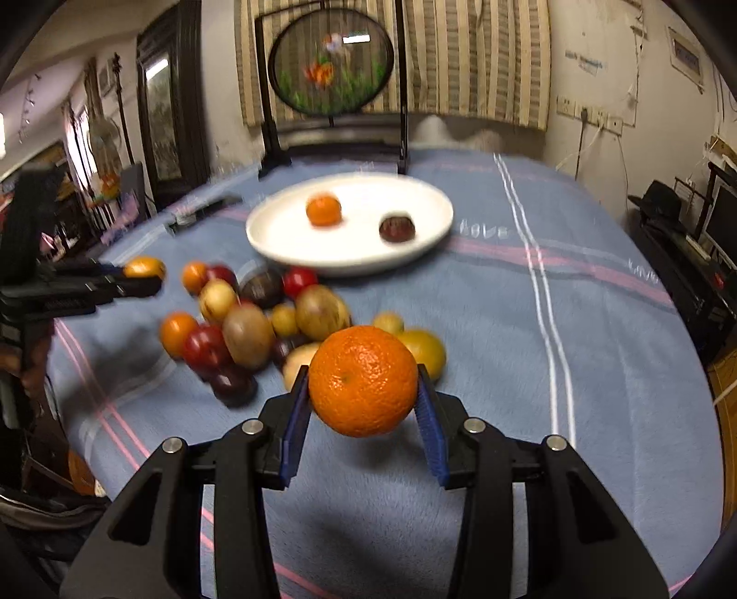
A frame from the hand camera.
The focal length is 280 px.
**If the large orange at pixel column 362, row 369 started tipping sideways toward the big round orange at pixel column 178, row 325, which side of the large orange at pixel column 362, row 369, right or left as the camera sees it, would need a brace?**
left

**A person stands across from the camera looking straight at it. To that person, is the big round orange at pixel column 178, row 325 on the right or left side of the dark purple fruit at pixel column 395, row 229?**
right

